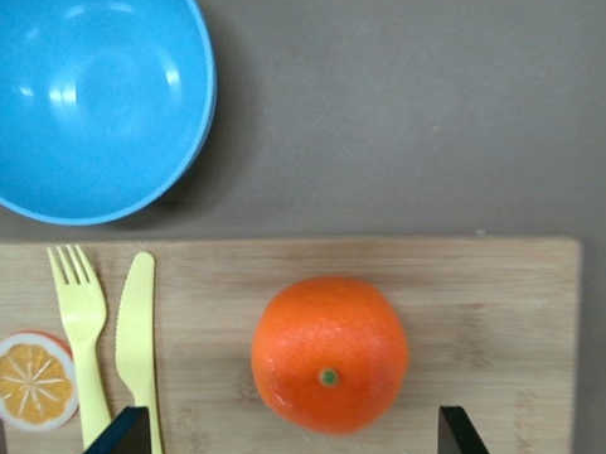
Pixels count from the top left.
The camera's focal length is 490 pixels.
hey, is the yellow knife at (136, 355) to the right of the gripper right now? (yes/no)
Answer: No
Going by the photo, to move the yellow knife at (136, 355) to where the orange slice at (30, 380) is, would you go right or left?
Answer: left
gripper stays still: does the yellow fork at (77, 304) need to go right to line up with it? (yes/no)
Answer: Yes
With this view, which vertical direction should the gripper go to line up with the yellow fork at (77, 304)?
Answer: up
